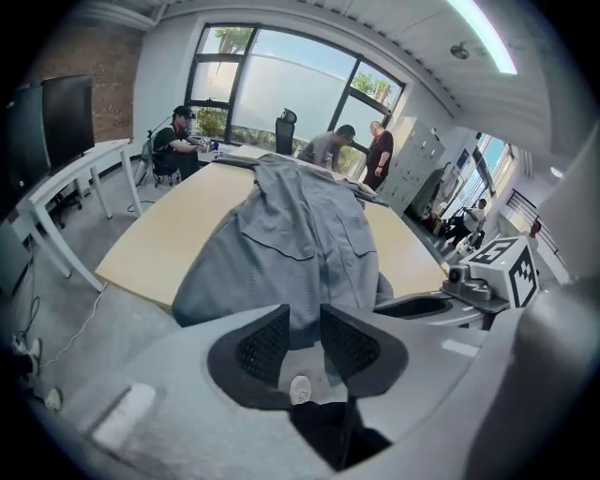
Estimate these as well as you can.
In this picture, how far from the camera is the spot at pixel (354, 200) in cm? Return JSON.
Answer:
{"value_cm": 56.7}
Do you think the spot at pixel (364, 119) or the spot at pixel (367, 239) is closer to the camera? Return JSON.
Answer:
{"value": "spot at pixel (367, 239)"}
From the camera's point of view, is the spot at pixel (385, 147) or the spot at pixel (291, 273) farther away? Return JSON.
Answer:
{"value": "spot at pixel (385, 147)"}
